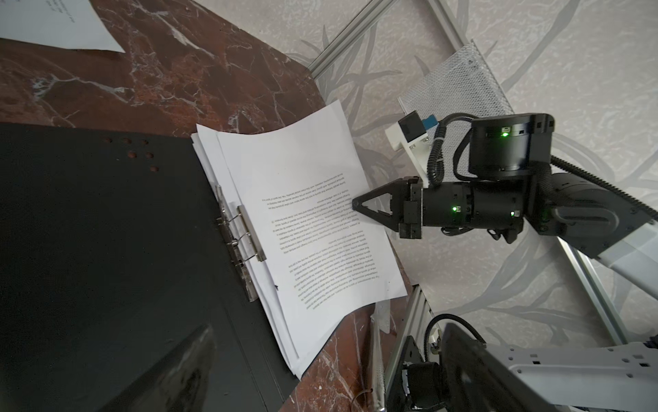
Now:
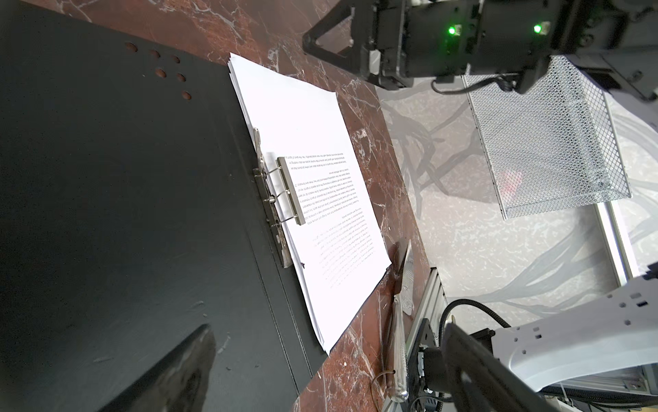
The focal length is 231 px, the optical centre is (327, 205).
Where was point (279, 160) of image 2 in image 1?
[239, 208]
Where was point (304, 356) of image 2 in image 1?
[274, 383]
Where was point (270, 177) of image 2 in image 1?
[234, 223]
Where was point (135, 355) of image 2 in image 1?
[109, 390]
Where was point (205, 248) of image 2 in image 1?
[173, 292]
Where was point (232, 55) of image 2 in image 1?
[197, 129]
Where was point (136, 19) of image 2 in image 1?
[111, 117]
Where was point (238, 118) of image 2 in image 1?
[201, 179]
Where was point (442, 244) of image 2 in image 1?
[420, 261]
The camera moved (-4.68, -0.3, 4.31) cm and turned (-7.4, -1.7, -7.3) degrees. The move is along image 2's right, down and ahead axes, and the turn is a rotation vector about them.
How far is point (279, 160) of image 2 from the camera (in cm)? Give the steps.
Same point in image 1: (239, 208)
Lens distortion: small
Without the rotation = (239, 208) rotated by (7.4, 1.7, 7.3) degrees = (248, 167)
Parallax in x = 248 - 279 = -31 px
Pixels from centre = 248 - 327 = -79 px
Depth = (focal length * move right - pixels from centre * move ahead) / parallax = (231 * (-4.68) - (-79) * 4.31) / (-31) = (-1081.08 - (-340.49)) / (-31) = -740.59 / (-31) = 23.9 cm
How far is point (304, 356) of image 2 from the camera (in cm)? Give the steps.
Same point in image 1: (274, 383)
Lens distortion: small, but non-square pixels can throw off triangulation
Depth ~ 22.9 cm
